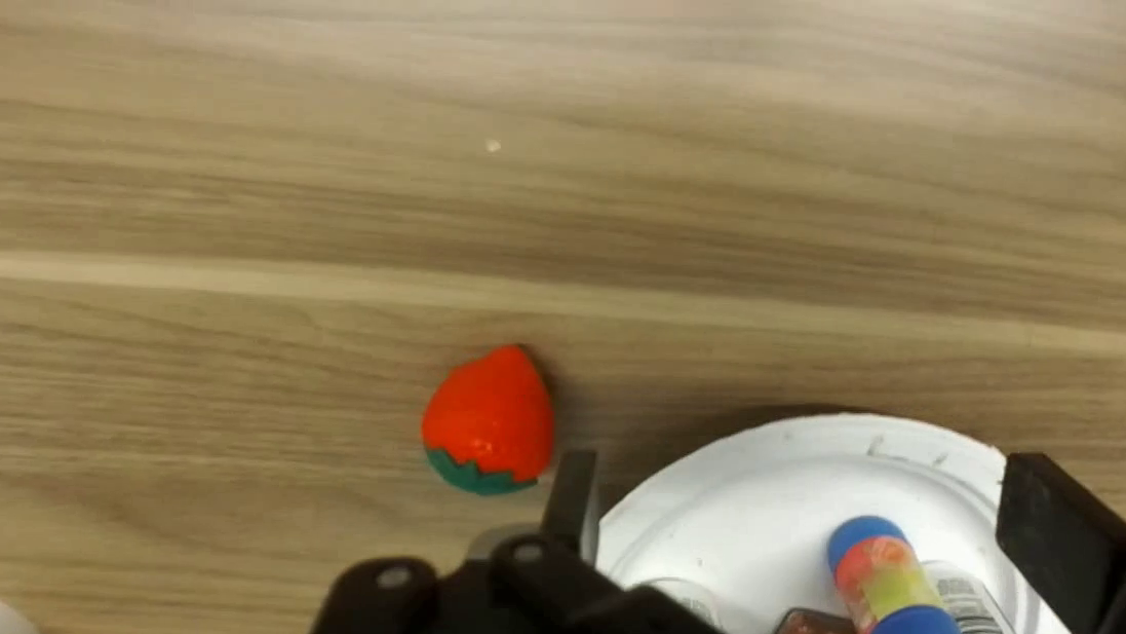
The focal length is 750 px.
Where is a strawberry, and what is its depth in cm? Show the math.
Pixel: (491, 416)
Endpoints: (468, 361), (511, 492)
Size in pixels = √((511 - 468)² + (492 - 361)²) = 138 px
Actual size ≈ 4.6 cm
Depth = focal length × actual size / size in pixels = 750 × 4.6 / 138 = 25.0 cm
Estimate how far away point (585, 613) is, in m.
0.094
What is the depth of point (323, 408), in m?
0.272
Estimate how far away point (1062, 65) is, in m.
0.243
